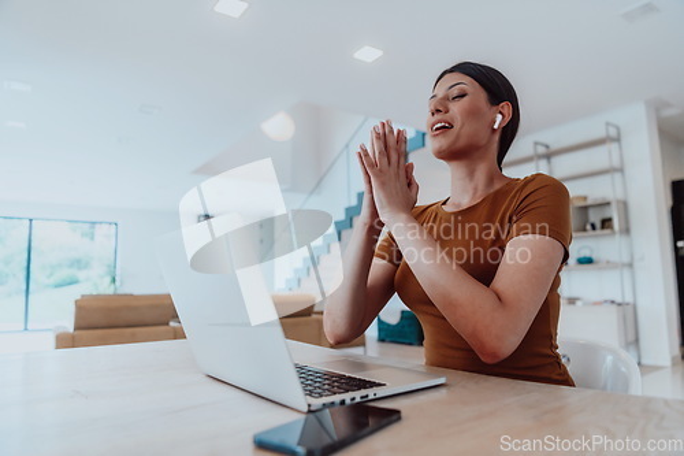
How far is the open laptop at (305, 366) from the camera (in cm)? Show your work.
Opposite edges: (157, 240), (420, 390)
Physical size ≈ 37.7 cm
Size in the image = sqrt((420 - 157)^2 + (390 - 240)^2) = 303 px
Focal length ≈ 450 px
Distance = focal length * physical size / size in the image = 450 * 37.7 / 303 = 56.0 cm
